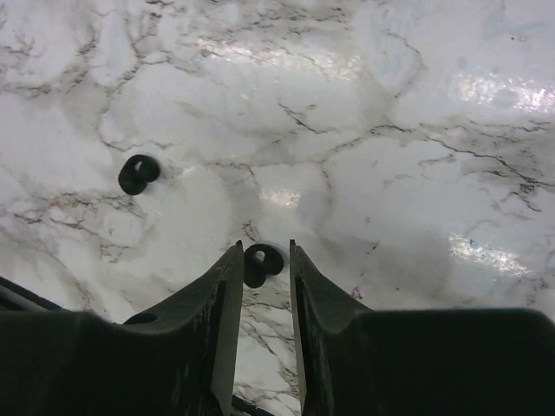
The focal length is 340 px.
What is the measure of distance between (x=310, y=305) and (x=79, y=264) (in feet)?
0.783

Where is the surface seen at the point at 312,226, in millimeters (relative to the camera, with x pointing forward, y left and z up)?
(187, -18, -9)

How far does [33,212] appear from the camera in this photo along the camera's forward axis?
0.862ft

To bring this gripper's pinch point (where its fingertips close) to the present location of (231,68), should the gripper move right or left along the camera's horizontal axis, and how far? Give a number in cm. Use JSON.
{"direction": "left", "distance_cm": 1.9}

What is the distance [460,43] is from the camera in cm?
14.4

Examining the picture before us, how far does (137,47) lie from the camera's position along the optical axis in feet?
0.646

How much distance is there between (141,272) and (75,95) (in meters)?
0.126

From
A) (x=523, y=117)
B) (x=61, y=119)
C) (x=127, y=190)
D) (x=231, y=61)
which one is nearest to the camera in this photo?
(x=523, y=117)

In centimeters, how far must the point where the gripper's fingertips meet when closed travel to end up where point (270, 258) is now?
4.7

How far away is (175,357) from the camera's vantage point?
0.053 metres

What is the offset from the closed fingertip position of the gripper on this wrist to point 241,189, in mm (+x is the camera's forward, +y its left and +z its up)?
(47, 16, 31)

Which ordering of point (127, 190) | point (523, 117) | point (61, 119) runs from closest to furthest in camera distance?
point (523, 117), point (127, 190), point (61, 119)

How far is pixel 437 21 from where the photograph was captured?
0.145 meters

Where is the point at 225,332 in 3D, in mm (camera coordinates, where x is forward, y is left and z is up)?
(99, 16, -36)

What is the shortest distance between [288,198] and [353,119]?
0.177 feet

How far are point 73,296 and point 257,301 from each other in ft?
0.539

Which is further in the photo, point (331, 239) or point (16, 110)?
point (16, 110)

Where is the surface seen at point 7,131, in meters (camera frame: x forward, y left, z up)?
(0.251, 0.203, 0.059)

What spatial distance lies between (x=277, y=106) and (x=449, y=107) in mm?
82

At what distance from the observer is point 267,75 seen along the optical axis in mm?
175

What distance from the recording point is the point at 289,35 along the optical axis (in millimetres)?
167

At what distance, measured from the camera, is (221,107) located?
0.617 ft

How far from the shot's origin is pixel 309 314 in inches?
3.11

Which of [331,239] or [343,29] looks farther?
[331,239]

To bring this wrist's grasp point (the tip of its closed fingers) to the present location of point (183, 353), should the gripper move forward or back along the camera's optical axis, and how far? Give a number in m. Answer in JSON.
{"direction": "back", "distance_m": 0.092}

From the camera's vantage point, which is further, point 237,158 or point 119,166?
point 119,166
